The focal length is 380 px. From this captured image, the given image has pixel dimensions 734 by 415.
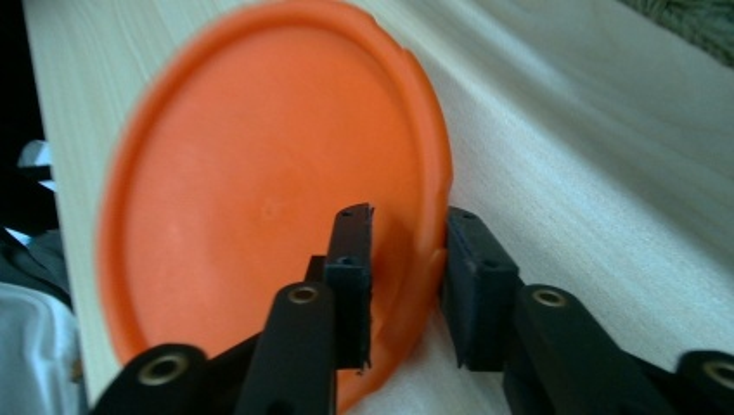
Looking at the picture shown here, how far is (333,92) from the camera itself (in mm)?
139

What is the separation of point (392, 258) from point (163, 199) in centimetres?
12.6

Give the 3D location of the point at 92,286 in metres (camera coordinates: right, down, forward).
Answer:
(-0.131, 0.038, 0.178)

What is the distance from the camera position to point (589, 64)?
117mm

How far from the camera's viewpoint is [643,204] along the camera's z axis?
0.100 meters

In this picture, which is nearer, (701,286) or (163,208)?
(701,286)

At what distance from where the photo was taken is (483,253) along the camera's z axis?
73 millimetres

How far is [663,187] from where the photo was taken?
100 millimetres

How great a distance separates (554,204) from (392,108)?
2.21 inches

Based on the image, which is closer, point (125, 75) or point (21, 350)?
point (125, 75)

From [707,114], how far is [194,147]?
18.6 cm

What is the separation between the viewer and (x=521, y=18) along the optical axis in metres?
0.131

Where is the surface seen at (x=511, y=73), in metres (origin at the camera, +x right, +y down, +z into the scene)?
(0.049, -0.045, 0.127)

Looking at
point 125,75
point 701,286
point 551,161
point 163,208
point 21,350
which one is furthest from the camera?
point 21,350

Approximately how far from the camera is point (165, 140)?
0.183m

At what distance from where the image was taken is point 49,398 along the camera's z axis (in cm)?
24.5

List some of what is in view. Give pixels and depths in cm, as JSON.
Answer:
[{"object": "orange plate", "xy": [260, 199], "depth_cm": 14.4}]

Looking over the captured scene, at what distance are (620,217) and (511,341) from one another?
0.058 m
